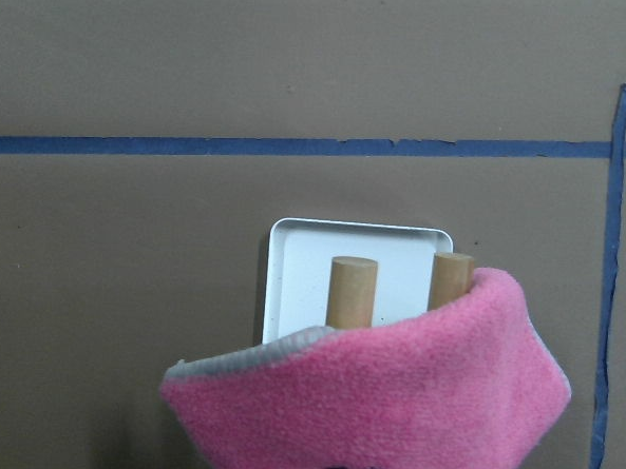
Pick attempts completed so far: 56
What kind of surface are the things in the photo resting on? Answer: A flat brown surface with blue tape
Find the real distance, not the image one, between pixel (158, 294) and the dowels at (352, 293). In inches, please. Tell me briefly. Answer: Somewhere around 6.9 inches.
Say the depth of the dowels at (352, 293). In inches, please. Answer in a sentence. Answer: It's about 6.0 inches away.
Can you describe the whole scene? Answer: A white tray with rounded corners sits on a brown surface, with two light wooden cylinders showing over it. A fuzzy pink cloth with a grey underside covers the lower part of the tray. Blue tape runs across the surface above the tray and down the right side.
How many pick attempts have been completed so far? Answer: 56 pick attempts have been completed so far.
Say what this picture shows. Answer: A pink cloth with a grey underside partly covers a white tray and two wooden cylinders.
